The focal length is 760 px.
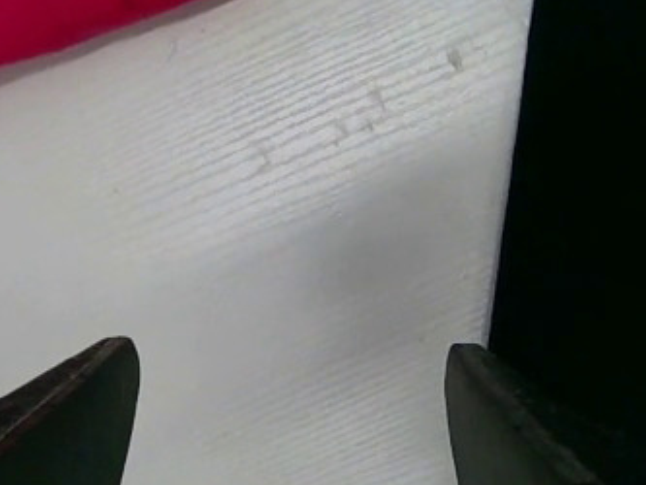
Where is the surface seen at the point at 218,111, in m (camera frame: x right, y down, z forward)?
(-0.038, -0.048, 0.280)

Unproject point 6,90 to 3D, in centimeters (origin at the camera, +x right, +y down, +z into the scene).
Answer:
(-11.9, -5.7, 28.6)

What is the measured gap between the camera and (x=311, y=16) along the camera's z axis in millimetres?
272

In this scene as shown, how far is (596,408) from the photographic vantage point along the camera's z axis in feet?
0.91

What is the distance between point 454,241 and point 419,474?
0.09 m

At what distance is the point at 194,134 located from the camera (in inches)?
11.08

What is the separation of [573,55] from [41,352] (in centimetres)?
22.8

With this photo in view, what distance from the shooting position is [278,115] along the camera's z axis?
278 millimetres

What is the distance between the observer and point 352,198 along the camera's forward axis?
0.28 meters

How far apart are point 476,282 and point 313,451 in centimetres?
9.0

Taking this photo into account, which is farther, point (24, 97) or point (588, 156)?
point (24, 97)

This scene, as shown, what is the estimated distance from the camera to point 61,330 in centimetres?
29.6

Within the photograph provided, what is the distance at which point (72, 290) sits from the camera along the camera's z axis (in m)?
0.29

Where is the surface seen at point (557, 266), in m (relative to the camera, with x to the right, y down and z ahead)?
(0.084, 0.009, 0.271)

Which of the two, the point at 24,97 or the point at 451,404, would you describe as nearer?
the point at 451,404

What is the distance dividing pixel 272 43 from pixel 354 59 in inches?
1.18

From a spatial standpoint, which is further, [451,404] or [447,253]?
[447,253]

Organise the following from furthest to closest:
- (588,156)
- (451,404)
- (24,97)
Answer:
(24,97) > (588,156) > (451,404)

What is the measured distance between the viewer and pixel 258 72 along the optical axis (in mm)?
276

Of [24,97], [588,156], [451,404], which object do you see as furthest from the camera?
[24,97]

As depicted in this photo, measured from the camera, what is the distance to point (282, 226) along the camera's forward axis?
282mm

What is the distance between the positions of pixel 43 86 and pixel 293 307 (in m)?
0.12

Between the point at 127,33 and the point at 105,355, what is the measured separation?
17.9 cm
